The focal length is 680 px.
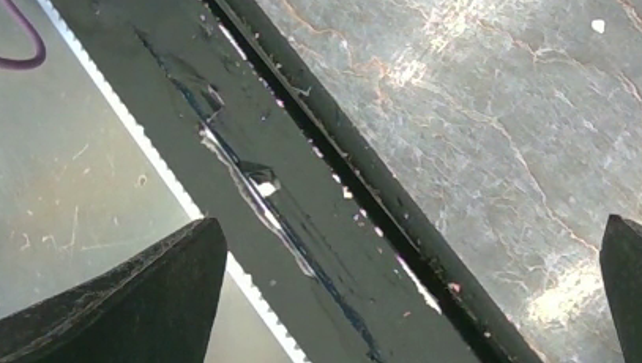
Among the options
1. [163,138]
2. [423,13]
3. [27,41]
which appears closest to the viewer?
[423,13]

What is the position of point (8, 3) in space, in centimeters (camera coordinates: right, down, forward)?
(-24.3, -14.1, 56.9)

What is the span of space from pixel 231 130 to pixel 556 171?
23.0cm

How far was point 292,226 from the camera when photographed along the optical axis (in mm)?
472

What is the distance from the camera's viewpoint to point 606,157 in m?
0.336

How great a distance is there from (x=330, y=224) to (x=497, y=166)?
0.126 m

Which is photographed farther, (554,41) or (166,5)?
(166,5)

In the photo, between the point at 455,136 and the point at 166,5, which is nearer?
the point at 455,136

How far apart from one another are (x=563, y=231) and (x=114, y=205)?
1.199 ft

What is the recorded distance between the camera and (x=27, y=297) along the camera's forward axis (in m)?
0.679

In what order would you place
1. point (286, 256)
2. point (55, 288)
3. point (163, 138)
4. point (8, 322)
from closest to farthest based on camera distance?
point (8, 322) < point (286, 256) < point (163, 138) < point (55, 288)

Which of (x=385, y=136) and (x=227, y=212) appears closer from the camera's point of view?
(x=385, y=136)

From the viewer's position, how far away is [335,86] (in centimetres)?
42.7

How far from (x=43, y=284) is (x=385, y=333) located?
14.15 inches

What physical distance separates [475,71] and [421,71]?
0.034 meters

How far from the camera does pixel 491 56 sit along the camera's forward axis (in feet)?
1.187

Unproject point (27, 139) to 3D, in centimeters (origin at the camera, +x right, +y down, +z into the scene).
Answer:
(-24.9, -3.7, 62.5)

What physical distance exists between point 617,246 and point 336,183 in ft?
1.032

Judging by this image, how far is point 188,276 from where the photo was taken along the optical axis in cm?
13.3

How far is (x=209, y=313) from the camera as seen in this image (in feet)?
0.484

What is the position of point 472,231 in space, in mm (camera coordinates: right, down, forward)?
(90, 29, 393)

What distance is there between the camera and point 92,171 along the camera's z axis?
58.3 centimetres

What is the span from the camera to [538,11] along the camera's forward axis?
1.117 feet
